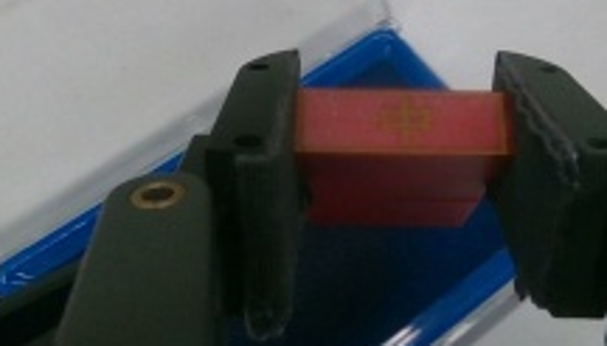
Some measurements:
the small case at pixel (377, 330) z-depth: 153 millimeters
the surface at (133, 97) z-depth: 203 millimeters
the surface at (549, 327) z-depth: 163 millimeters
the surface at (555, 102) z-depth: 88 millimeters
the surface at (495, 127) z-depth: 95 millimeters
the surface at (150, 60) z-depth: 209 millimeters
